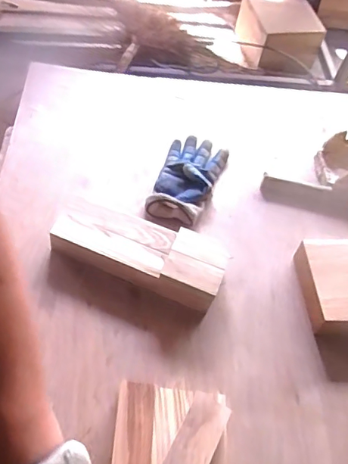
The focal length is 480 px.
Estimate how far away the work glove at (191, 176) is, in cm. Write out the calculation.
Edge pixels: (206, 140), (168, 225)
Physical span ≈ 16.2 cm
Span in pixels = √((206 − 168)² + (225 − 140)²) = 93 px
Distance from the camera = focal length × physical span ÷ span in pixels = 480 × 16.2 ÷ 93 = 83.6 cm
